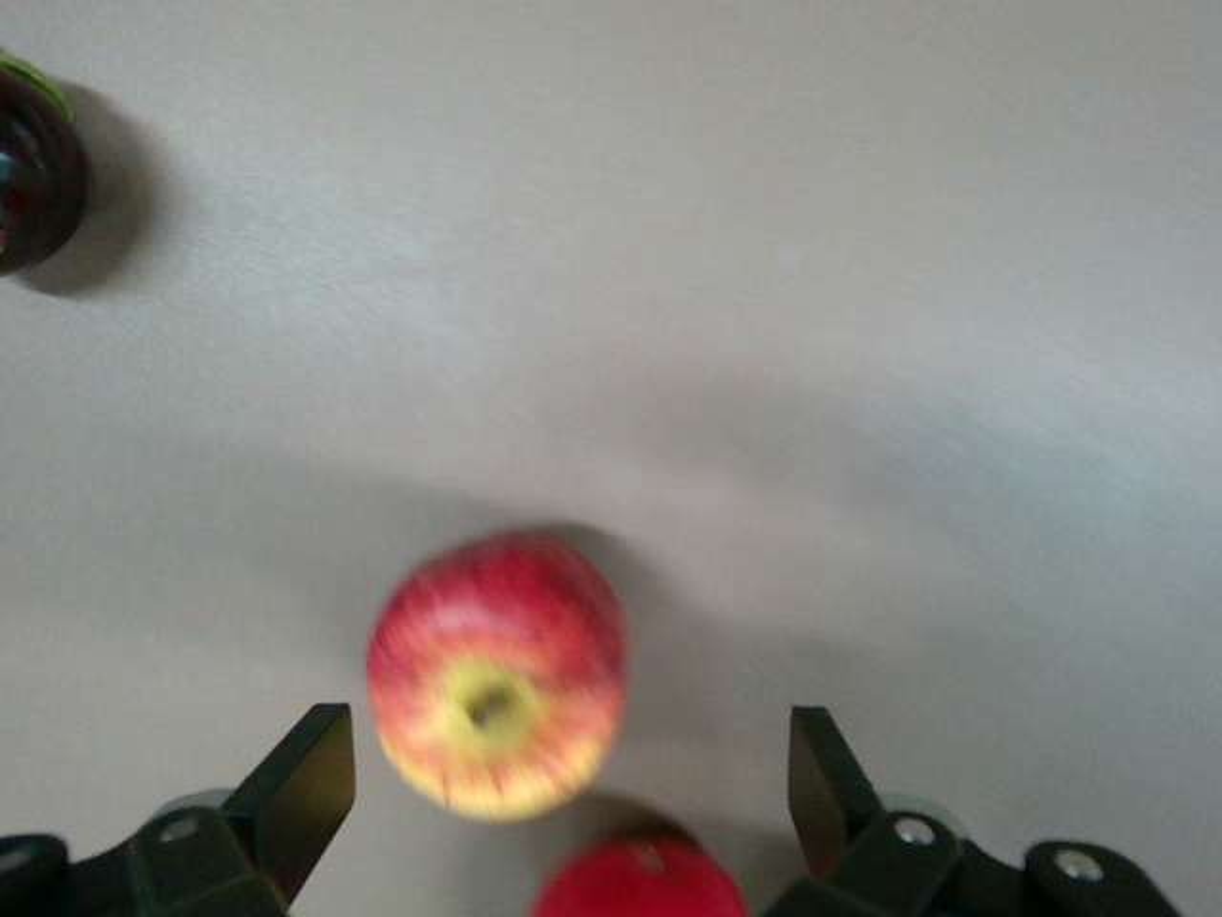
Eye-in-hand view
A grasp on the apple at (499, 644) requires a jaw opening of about 7 centimetres.
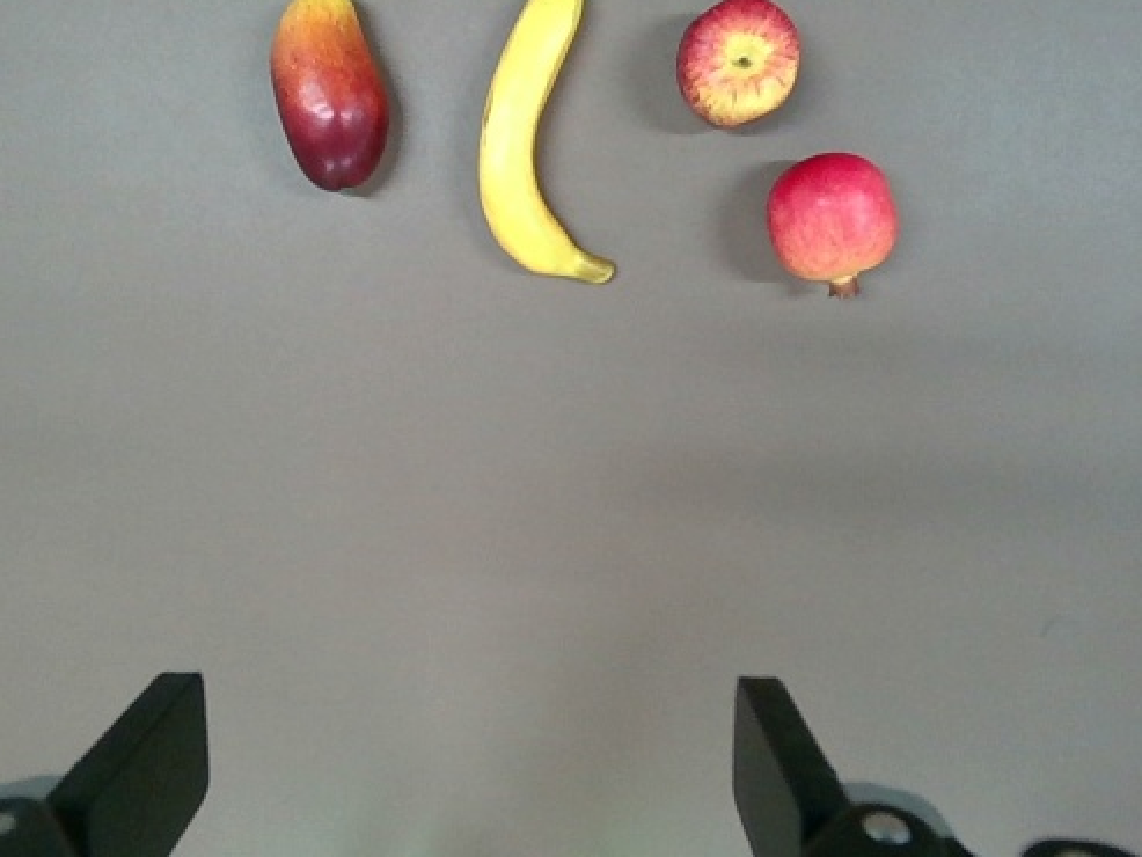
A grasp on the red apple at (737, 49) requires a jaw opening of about 7 centimetres.
